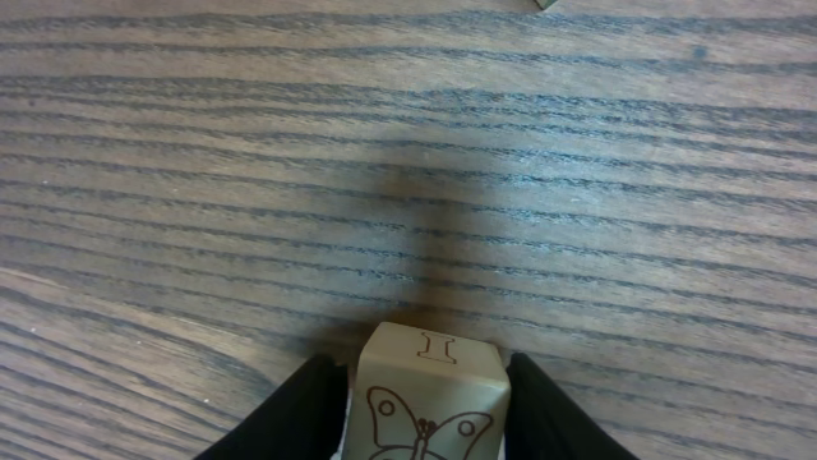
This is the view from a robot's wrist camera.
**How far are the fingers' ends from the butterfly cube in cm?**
around 1.8 cm

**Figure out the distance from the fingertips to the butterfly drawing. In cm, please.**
around 1.8 cm

